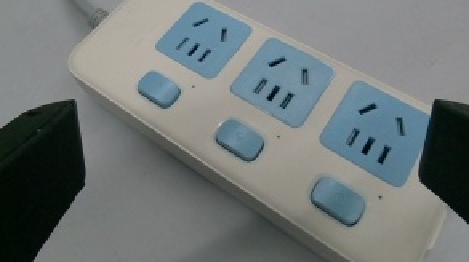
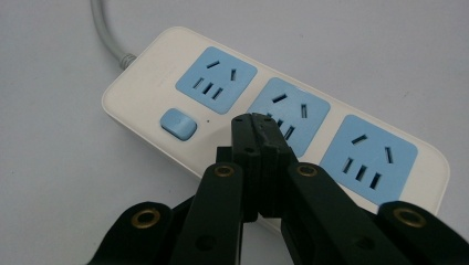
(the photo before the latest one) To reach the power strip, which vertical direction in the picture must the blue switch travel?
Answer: up
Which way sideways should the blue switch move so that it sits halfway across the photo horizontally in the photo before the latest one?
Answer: left
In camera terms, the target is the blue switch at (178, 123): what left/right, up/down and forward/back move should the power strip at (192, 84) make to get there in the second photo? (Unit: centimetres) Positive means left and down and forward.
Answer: [+0.5, +2.2, -1.1]
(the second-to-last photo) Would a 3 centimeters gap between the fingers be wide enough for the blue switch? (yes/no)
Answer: Yes
